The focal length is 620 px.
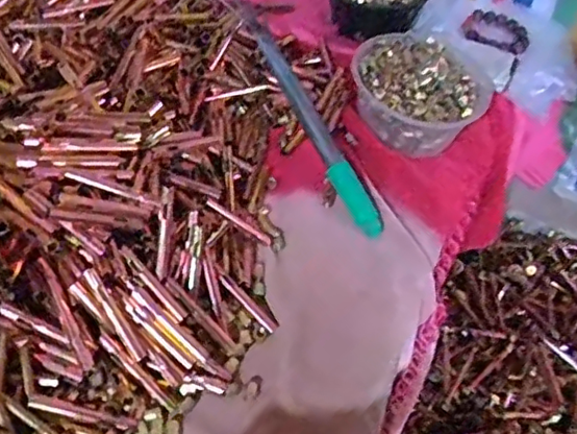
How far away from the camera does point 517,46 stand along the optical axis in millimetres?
830

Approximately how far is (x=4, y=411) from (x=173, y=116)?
1.136 ft

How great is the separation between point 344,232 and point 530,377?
1.566 ft

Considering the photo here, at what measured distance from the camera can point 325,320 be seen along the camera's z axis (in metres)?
0.604

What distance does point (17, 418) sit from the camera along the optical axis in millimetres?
461

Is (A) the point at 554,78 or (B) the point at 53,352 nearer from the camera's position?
(B) the point at 53,352

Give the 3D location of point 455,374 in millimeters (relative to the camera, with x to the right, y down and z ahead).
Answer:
(245, 229, 922)

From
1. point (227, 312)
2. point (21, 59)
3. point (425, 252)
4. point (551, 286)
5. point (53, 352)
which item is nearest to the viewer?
point (53, 352)

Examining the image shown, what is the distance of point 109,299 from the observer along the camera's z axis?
498mm

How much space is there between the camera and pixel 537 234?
125.0 centimetres

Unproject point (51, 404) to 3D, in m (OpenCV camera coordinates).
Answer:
(-0.185, 0.145, 0.482)

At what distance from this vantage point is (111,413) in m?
0.495

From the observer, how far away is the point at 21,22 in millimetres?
722

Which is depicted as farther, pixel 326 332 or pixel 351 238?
pixel 351 238

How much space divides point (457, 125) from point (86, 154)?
1.304 feet

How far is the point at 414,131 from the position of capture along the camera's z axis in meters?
0.693

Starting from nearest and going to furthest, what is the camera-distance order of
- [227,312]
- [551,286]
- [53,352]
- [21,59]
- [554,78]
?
[53,352]
[227,312]
[21,59]
[554,78]
[551,286]

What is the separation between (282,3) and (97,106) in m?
0.537

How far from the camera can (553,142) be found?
0.990 meters

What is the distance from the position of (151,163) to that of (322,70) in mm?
301

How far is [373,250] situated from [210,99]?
10.62 inches

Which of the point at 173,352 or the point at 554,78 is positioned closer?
the point at 173,352

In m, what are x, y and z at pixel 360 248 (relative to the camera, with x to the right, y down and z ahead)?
(0.076, 0.033, 0.654)
